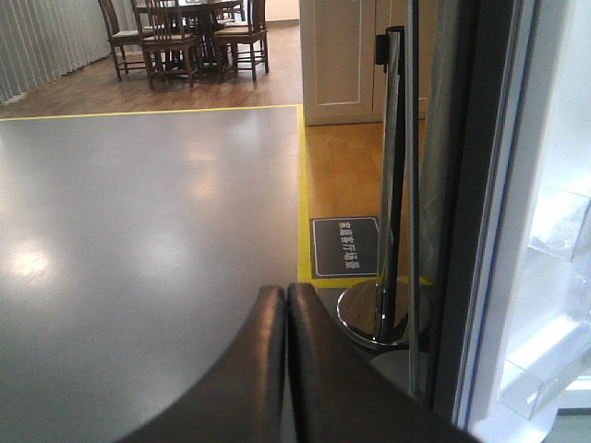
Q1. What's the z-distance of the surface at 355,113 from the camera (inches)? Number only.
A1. 128.5

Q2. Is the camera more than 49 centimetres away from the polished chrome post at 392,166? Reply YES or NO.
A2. YES

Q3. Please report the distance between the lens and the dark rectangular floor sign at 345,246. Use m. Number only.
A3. 1.821

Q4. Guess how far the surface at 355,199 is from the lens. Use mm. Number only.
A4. 2187

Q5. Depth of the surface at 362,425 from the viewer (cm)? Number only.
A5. 6.0

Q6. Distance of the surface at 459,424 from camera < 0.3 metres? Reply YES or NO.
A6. NO

